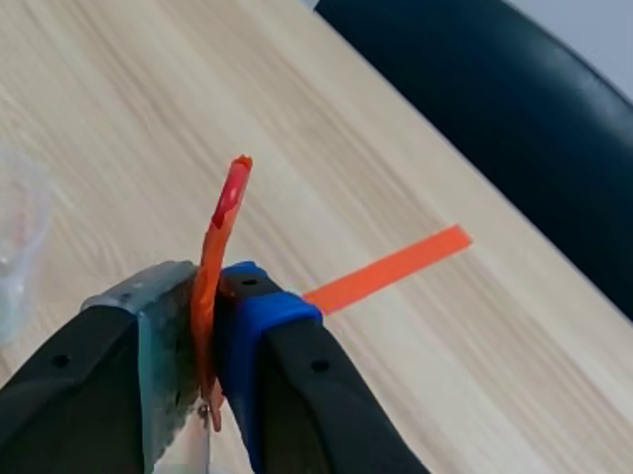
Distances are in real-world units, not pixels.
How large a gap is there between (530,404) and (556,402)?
20 millimetres

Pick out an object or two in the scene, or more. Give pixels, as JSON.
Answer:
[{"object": "red clip", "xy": [215, 247]}]

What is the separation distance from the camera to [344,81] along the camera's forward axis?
0.590 m

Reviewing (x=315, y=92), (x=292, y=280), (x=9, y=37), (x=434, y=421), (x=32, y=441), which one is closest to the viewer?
(x=32, y=441)

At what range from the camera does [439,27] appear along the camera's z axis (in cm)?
61.1

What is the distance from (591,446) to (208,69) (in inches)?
15.76

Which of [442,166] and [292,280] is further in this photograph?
[442,166]

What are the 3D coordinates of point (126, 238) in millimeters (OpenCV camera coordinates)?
(-123, 1, 416)

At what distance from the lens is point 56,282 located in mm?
381

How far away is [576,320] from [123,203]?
1.093ft

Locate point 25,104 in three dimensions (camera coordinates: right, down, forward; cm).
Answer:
(-21.0, -9.6, 46.4)

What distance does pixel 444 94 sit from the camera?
609 mm

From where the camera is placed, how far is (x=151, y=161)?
46.5 centimetres

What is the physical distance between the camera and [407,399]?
0.402 m

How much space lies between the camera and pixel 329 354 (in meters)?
0.094

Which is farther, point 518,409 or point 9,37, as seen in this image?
point 9,37

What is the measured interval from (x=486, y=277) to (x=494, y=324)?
0.040m

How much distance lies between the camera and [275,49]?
59.3 centimetres
